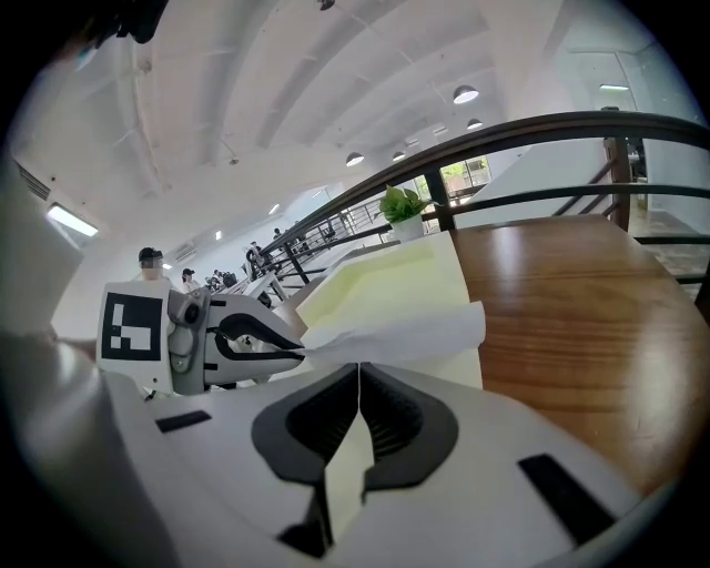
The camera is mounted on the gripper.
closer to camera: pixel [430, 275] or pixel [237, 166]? Pixel [430, 275].
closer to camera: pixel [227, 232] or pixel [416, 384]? Pixel [416, 384].
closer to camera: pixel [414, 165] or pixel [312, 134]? Pixel [414, 165].
